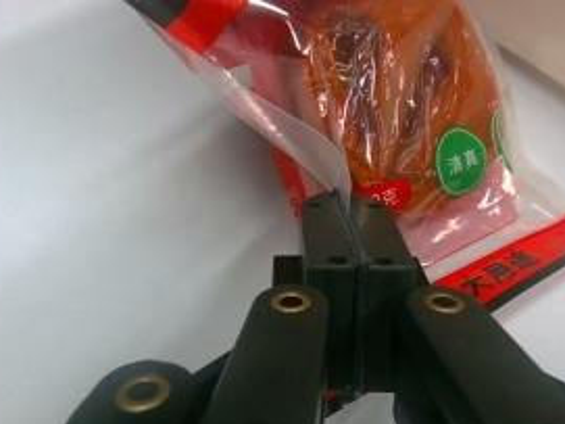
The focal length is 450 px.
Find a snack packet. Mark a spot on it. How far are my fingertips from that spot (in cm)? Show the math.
Where the fingertips would meet: pixel (330, 231), depth ≈ 10.8 cm
Snack packet: pixel (357, 78), depth ≈ 10.4 cm
Forward = object depth − fingertip depth = 10.4 − 10.8 = -0.4 cm
Right of the fingertips ≈ 0.6 cm
Down from the fingertips ≈ -3.5 cm
Straight-line distance = √(forward² + right² + down²) = √((-0.4)² + 0.6² + (-3.5)²) = 3.6 cm
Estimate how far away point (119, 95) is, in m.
0.144
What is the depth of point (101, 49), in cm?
15.3
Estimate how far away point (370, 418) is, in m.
0.105
